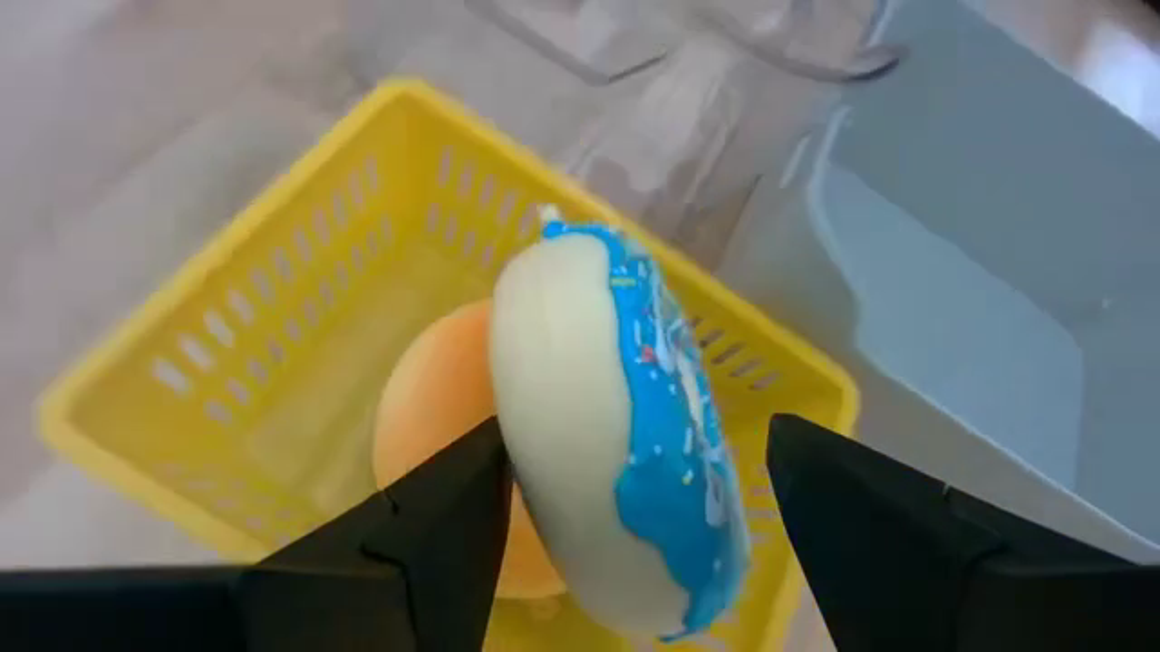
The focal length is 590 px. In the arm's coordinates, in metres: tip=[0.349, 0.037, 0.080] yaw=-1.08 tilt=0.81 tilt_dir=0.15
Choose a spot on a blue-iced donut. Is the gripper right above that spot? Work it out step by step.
Blue-iced donut: at (608, 444)
Spot straight below the gripper: (639, 434)
Gap right in the image ≈ -0.015 m
Gap up in the image ≈ -0.008 m
Image right, in the arm's axes = (cos(yaw), sin(yaw)) = (cos(-1.08), sin(-1.08)) = (0.471, -0.882)
Image up, in the arm's axes = (-sin(yaw), cos(yaw)) = (0.882, 0.471)
Move = gap right · image right + gap up · image up = -0.015 · (0.471, -0.882) + (-0.008) · (0.882, 0.471) = (-0.014, 0.009) m
Goal = tip + move = (0.349, 0.037) + (-0.014, 0.009) = (0.335, 0.046) m
Length of the move = √((-0.014)² + 0.009²) = 0.017 m
Lined up (within 0.02 m)? 0.017 < 0.02, so yes
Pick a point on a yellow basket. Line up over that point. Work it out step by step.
Yellow basket: at (238, 379)
Spot straight below the gripper: (639, 434)
Gap right in the image ≈ -0.082 m
Gap up in the image ≈ 0.022 m
Image right, in the arm's axes = (cos(yaw), sin(yaw)) = (cos(-1.08), sin(-1.08)) = (0.471, -0.882)
Image up, in the arm's axes = (-sin(yaw), cos(yaw)) = (0.882, 0.471)
Move = gap right · image right + gap up · image up = -0.082 · (0.471, -0.882) + 0.022 · (0.882, 0.471) = (-0.019, 0.083) m
Goal = tip + move = (0.349, 0.037) + (-0.019, 0.083) = (0.330, 0.120) m
Length of the move = √((-0.019)² + 0.083²) = 0.085 m
Lined up to begin with (within 0.02 m)? 0.085 ≥ 0.02, so no
